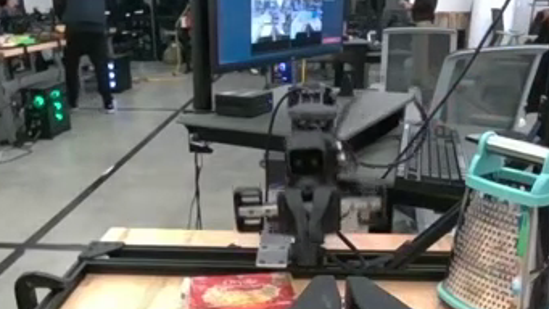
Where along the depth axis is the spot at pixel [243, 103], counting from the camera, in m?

About 1.293 m from the camera.

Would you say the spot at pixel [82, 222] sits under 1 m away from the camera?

No.

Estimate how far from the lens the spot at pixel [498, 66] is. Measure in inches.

About 68.0 in from the camera.

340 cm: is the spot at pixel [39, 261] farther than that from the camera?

No.

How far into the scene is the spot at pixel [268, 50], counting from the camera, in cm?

About 134.3 cm from the camera.

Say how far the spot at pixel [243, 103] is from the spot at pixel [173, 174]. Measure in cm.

Looks like 257.1 cm.

